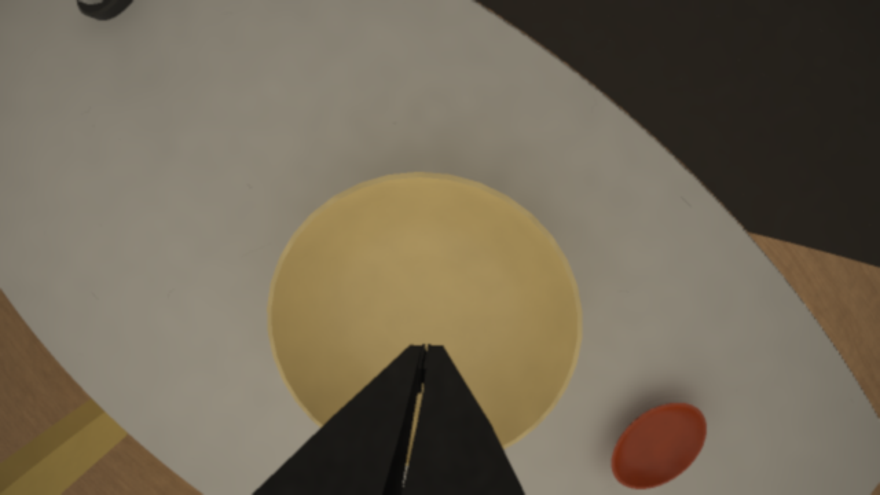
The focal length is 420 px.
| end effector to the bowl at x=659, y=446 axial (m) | 0.147 |
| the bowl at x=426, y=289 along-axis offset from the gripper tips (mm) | 145 |
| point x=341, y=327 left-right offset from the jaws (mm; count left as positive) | +70 |
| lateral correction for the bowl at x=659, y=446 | right |
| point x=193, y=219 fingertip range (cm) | 24.9 |
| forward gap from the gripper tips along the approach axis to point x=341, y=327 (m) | 0.135 |
